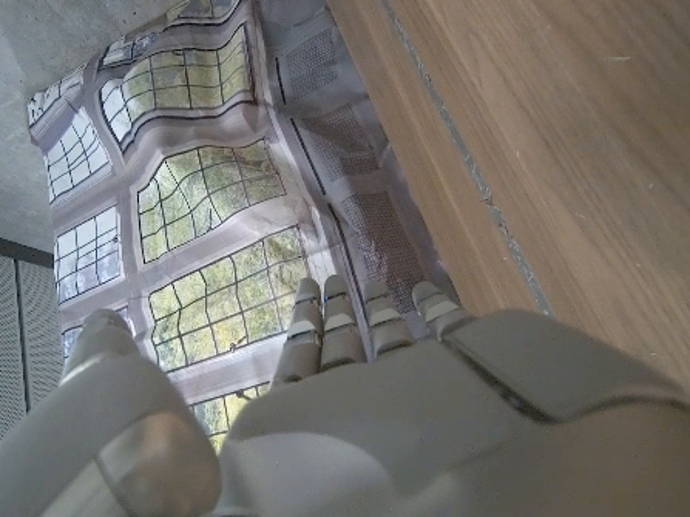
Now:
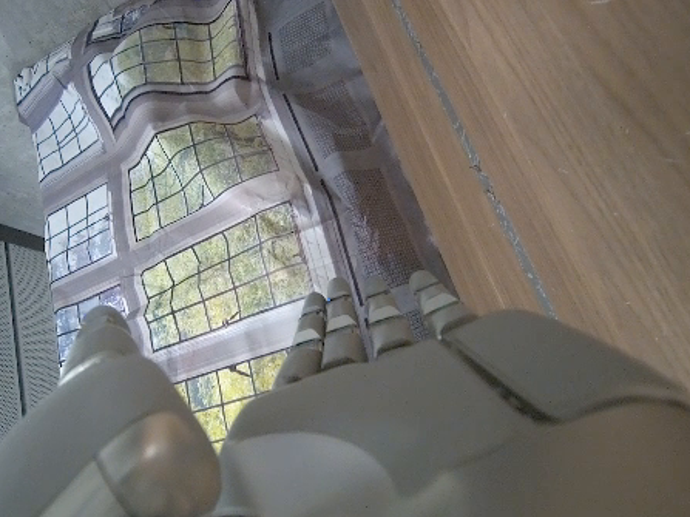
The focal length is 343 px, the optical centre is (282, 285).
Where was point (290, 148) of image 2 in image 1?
[298, 172]
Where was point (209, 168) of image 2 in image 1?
[216, 193]
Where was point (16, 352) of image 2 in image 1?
[23, 369]
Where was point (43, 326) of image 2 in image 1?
[51, 346]
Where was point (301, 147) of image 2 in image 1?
[309, 171]
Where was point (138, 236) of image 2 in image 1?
[146, 258]
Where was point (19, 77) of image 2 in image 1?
[32, 101]
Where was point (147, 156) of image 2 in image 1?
[155, 180]
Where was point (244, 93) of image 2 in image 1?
[252, 117]
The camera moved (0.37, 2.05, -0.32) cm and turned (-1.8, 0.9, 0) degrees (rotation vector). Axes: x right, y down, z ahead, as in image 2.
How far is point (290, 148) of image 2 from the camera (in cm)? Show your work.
Same point in image 1: (298, 172)
Lens distortion: small, but non-square pixels can throw off triangulation
Depth by eye ≈ 65.1 cm
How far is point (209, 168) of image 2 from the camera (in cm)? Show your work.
Same point in image 1: (216, 193)
Lens distortion: small, but non-square pixels can throw off triangulation
Depth by eye ≈ 64.3 cm
